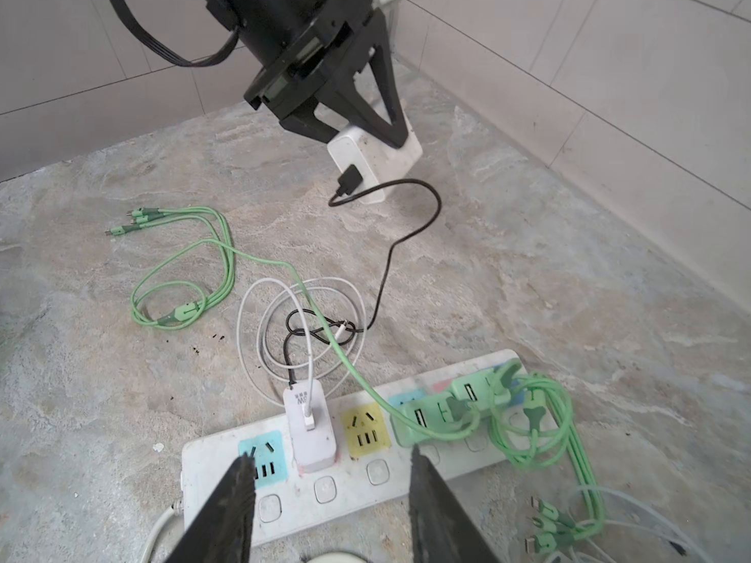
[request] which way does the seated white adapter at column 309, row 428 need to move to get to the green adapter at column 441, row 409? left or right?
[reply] right
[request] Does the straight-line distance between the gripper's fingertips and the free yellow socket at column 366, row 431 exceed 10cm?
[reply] yes
